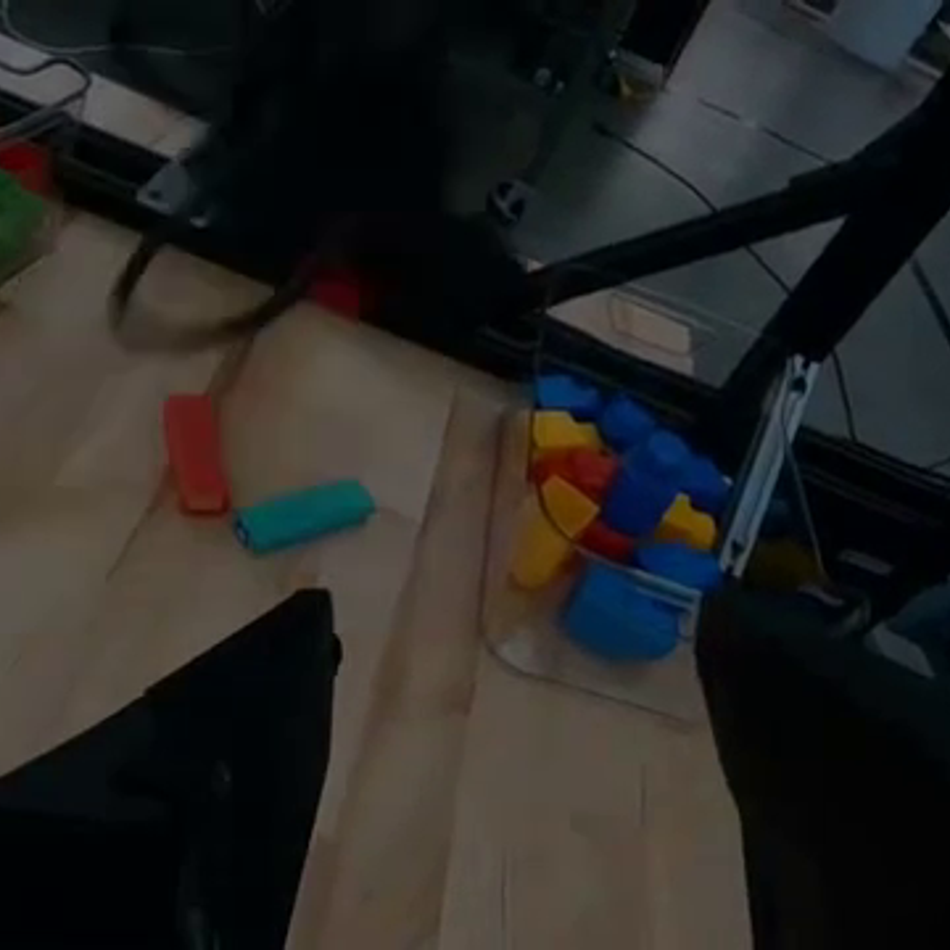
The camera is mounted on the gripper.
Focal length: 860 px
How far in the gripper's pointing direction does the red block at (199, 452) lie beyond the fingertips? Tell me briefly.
Estimated 338 mm.

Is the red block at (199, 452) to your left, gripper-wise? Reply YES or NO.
YES

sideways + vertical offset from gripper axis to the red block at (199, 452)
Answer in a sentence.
Go 145 mm left and 85 mm down.

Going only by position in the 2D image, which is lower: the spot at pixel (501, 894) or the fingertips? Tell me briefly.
The spot at pixel (501, 894) is lower in the 2D image.

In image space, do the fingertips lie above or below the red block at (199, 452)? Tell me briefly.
In the image, the fingertips are below the red block at (199, 452).

